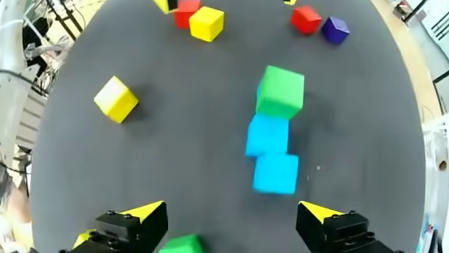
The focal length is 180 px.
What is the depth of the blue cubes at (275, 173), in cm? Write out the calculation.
Actual size ≈ 3.1 cm
Edge pixels: (274, 192), (277, 154)
Size in the image = √((277 − 274)² + (192 − 154)²) = 38 px
Depth = focal length × actual size ÷ size in the image = 180 × 3.1 ÷ 38 = 14.7 cm
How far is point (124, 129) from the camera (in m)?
0.16
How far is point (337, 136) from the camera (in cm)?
18.7
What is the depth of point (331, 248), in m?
0.06
